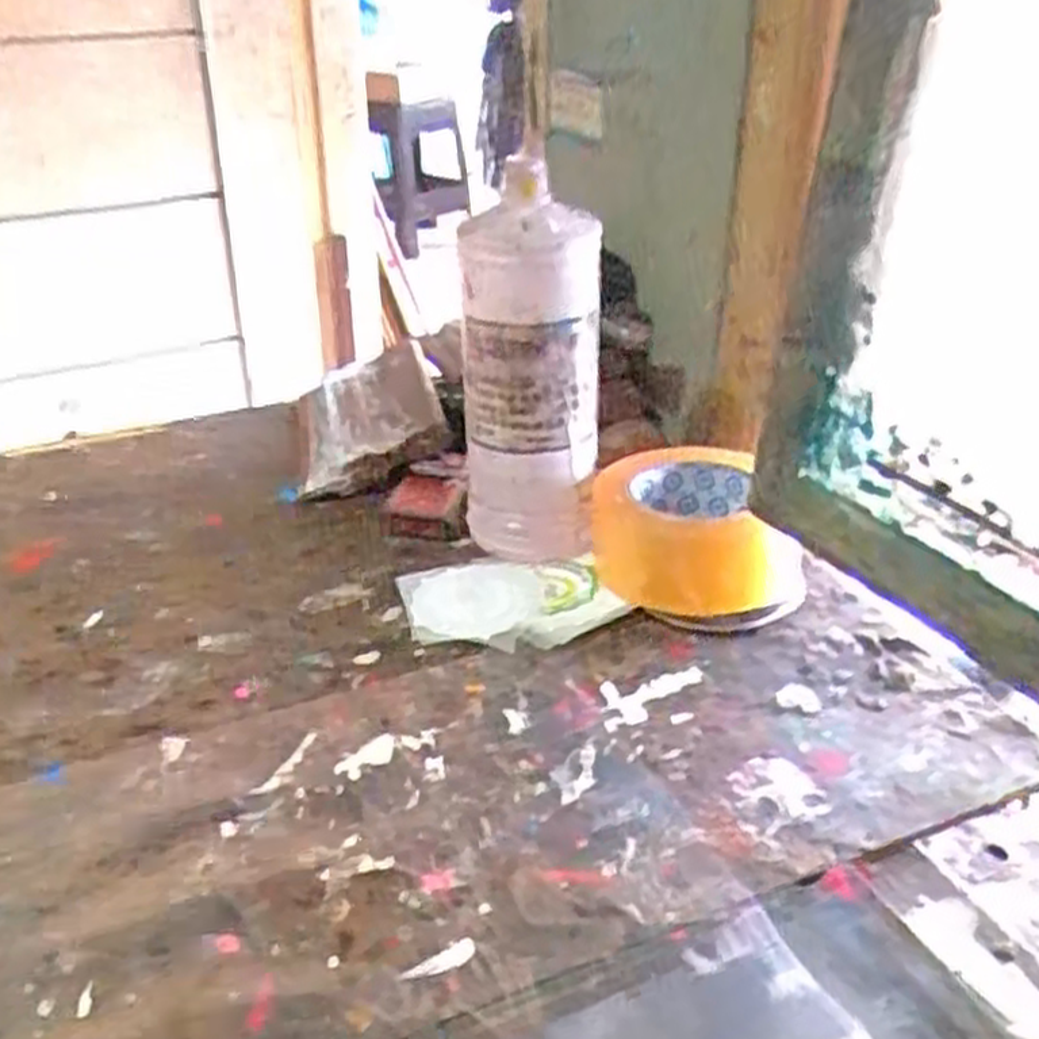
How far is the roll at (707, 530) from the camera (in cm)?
63.4
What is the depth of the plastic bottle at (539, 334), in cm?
63.5
